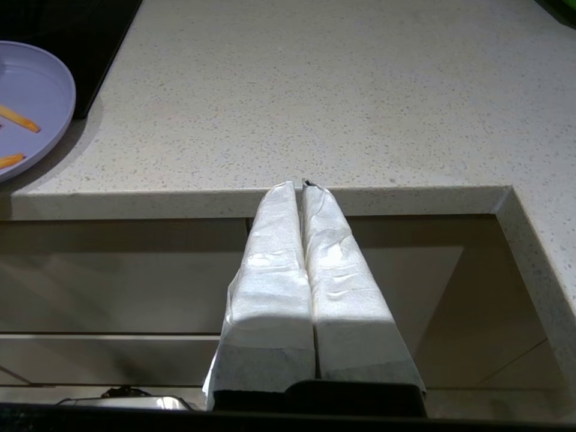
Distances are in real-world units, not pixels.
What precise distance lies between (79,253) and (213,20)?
0.333 meters

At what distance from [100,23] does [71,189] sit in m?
0.294

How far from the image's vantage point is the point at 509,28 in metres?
0.451

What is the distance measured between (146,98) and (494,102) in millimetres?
350

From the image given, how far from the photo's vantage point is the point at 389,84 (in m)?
0.398

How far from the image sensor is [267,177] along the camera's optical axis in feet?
1.088

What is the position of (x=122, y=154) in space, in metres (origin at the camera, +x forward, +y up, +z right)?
(0.349, 0.058, -0.156)

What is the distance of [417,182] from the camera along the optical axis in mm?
329

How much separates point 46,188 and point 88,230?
5.8cm

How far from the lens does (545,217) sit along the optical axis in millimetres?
312

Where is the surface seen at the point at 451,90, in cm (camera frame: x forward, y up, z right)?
(39.0, 12.3, 16.0)

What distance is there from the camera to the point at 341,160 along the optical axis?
1.122 ft

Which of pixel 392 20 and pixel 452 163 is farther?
pixel 392 20

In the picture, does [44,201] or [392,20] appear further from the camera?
[392,20]

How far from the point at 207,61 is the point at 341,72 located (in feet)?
0.503

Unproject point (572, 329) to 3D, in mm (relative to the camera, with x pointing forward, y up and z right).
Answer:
(272, -77, 192)

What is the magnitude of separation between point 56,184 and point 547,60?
508 mm

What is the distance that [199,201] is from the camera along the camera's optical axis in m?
0.333

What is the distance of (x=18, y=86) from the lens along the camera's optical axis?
0.392 m

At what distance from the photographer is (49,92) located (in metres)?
0.378
